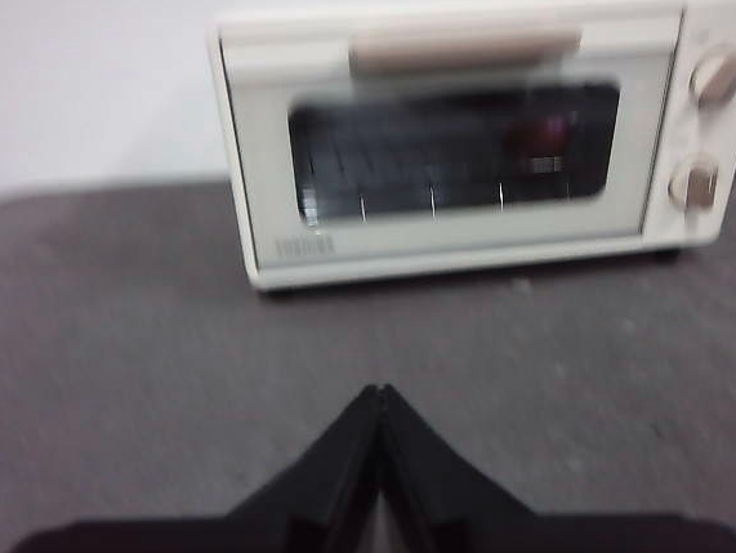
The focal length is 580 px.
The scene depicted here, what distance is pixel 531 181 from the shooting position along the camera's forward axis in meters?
0.416

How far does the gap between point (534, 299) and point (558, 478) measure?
17.7 cm

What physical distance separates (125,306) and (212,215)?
0.621ft

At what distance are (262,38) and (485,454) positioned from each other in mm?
267

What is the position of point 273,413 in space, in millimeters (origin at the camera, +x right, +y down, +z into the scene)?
(-55, 80, 342)

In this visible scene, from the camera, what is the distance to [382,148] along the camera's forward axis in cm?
39.0

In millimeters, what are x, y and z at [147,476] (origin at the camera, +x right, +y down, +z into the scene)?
(-114, 103, 304)

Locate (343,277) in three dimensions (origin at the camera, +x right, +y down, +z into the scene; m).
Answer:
(-0.018, 0.001, 0.432)

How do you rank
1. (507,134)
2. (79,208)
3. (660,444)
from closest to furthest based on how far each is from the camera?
(660,444) < (507,134) < (79,208)

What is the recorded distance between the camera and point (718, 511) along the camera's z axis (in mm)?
267

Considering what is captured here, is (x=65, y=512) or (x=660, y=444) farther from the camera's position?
(x=660, y=444)

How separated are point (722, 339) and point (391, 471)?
0.367 meters

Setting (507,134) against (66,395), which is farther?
(507,134)

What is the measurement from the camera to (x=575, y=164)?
0.413m

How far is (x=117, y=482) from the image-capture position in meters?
0.300

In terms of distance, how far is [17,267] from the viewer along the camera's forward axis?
1.741 ft

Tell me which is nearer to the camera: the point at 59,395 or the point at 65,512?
the point at 65,512

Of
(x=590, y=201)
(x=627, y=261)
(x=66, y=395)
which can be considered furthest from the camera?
(x=627, y=261)

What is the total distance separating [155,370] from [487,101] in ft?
0.917

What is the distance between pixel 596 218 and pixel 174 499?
338 mm

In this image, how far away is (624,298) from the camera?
1.439ft

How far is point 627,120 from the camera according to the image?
1.313 feet

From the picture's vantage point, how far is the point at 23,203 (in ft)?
2.256
